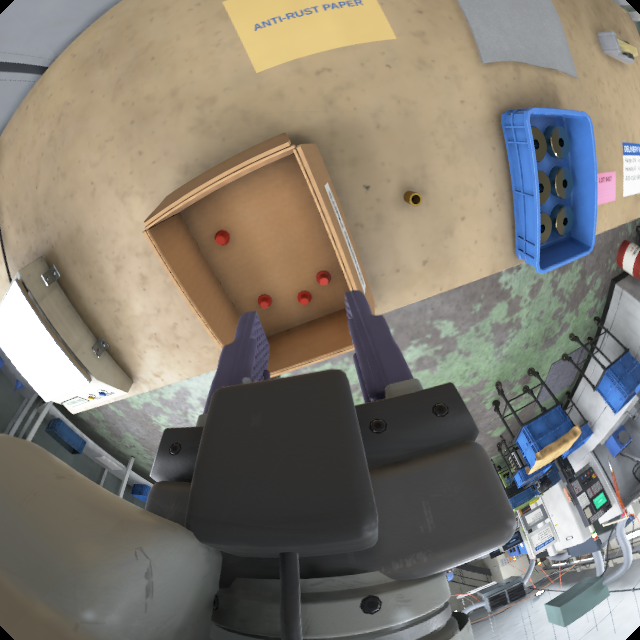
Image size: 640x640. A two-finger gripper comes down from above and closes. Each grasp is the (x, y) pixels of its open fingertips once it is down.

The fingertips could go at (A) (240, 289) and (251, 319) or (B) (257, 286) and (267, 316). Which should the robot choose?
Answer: B

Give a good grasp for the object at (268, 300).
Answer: [[253, 291], [277, 311]]

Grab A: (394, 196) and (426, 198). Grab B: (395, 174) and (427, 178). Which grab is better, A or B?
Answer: A

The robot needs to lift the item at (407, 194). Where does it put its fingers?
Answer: [[406, 210], [414, 185]]

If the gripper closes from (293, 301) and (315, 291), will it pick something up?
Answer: Yes

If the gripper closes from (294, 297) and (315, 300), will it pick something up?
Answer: No

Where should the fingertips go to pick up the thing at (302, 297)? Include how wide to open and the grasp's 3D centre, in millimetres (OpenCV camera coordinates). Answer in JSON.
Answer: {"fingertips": [[292, 302], [317, 291]], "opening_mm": 43, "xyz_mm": [-24, -36, 416]}

